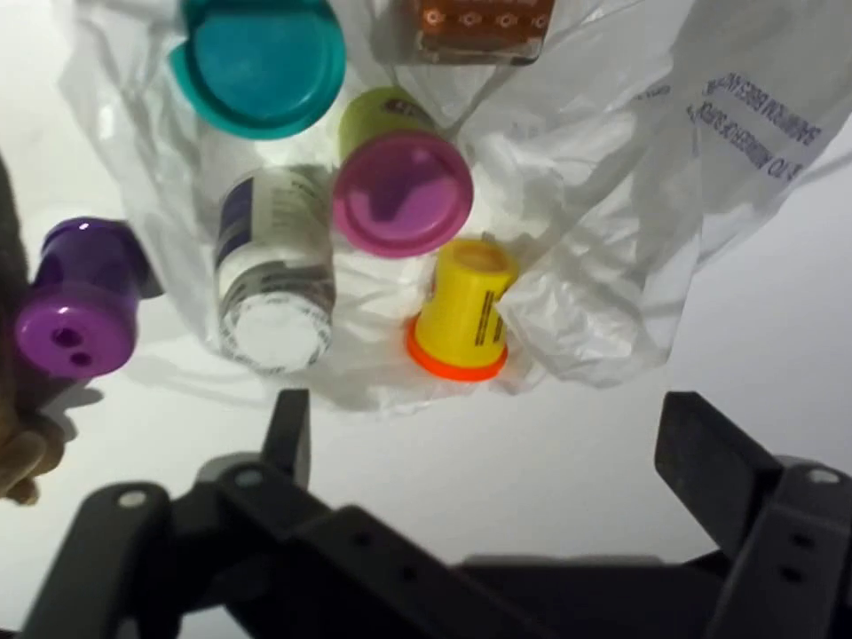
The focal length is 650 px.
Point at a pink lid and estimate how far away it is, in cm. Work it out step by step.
Location: (402, 189)
Edge pixels: (334, 194), (472, 194)
Size in pixels = 472 − 334 = 138 px
Physical size ≈ 4.7 cm
Depth = focal length × physical size / size in pixels = 650 × 4.7 / 138 = 22.1 cm
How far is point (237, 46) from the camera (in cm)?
18.8
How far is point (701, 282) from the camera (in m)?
0.365
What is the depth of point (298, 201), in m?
0.257
